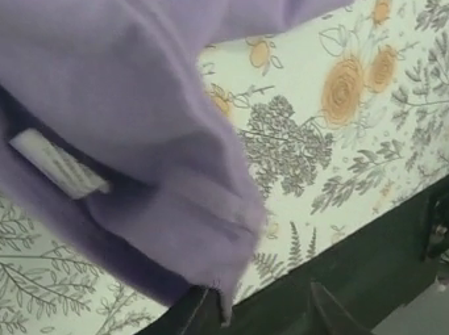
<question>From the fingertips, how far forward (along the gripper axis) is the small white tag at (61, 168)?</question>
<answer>Roughly 0.022 m.</answer>
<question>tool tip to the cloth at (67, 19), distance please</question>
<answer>Roughly 0.086 m.</answer>
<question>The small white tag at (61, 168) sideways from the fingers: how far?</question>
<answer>0.055 m left.</answer>
